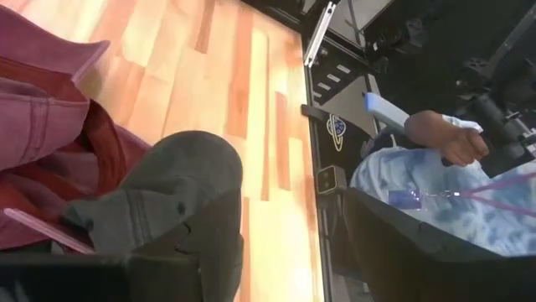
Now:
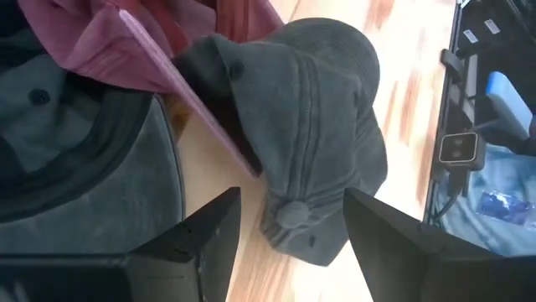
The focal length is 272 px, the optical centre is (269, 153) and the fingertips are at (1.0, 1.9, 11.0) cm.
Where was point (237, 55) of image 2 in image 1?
[89, 216]
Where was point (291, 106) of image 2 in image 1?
[129, 236]
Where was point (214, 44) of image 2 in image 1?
[79, 212]
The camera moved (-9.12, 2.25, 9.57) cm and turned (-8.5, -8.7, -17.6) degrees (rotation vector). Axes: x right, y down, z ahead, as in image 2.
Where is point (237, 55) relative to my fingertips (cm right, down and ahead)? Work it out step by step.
Same point in image 1: (89, 216)
Lens distortion: small
Corrected for the turn = (89, 216) rotated by (8.5, 8.7, 17.6) degrees = (141, 126)
Shift in x = 141 − 237 = -96 px
Pixels from centre = 141 − 269 = -128 px
Depth = (focal length × move right − pixels from centre × move ahead) / shift = (272 × (-9.12) − (-128) × 9.57) / (-96) = (-2480.64 − (-1224.96)) / (-96) = -1255.68 / (-96) = 13.1 cm
Right of the camera = (x − centre x) × depth / focal length = (237 − 269) × 13.1 / 272 = -1.5 cm
Down from the camera = (y − centre y) × depth / focal length = (55 − 153) × 13.1 / 272 = -4.7 cm
Offset = (right, down, depth) − fingertips = (-1.5, -4.7, 13.1) − (1.0, 1.9, 11.0) = (-2.5, -6.6, 2.1) cm
If I closed now, would that point be between the fingertips? no
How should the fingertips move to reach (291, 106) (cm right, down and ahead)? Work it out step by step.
Same point in image 1: (129, 236)
Lens distortion: small
Corrected for the turn = (129, 236) rotated by (8.5, 8.7, 17.6) degrees = (169, 154)
Shift in x = 169 − 291 = -122 px
Pixels from centre = 169 − 269 = -100 px
Depth = (focal length × move right − pixels from centre × move ahead) / shift = (272 × (-9.12) − (-100) × 9.57) / (-122) = (-2480.64 − (-957)) / (-122) = -1523.64 / (-122) = 12.5 cm
Right of the camera = (x − centre x) × depth / focal length = (291 − 269) × 12.5 / 272 = 1.0 cm
Down from the camera = (y − centre y) × depth / focal length = (106 − 153) × 12.5 / 272 = -2.2 cm
Offset = (right, down, depth) − fingertips = (1.0, -2.2, 12.5) − (1.0, 1.9, 11.0) = (0.0, -4.1, 1.5) cm
If I closed now, would that point be between the fingertips? no
